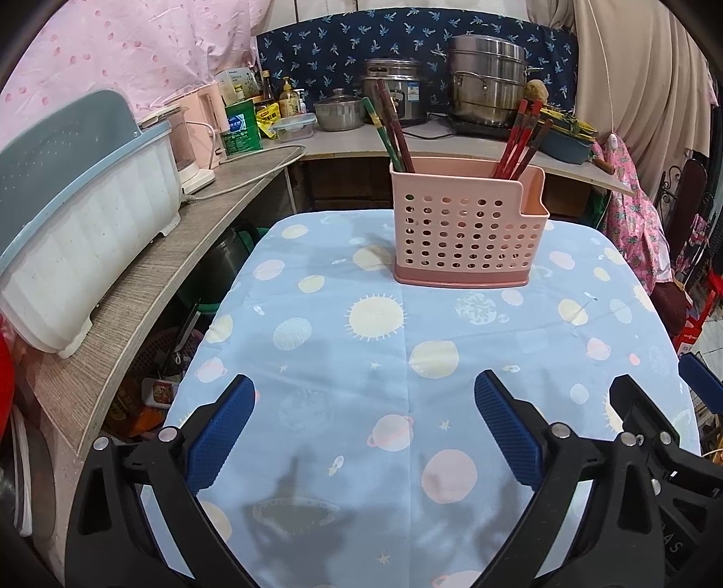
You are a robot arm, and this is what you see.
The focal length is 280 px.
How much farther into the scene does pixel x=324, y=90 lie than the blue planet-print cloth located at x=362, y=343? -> 751 mm
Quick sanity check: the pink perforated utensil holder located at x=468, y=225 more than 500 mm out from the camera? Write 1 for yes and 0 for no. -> 0
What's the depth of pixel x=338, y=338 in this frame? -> 302 mm
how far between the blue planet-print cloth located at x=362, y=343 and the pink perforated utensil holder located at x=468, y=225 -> 172 mm
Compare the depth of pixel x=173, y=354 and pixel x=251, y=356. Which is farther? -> Pixel x=173, y=354
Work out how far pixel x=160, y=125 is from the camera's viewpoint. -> 284 mm
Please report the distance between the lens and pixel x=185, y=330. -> 557 mm
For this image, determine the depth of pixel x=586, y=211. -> 740 mm
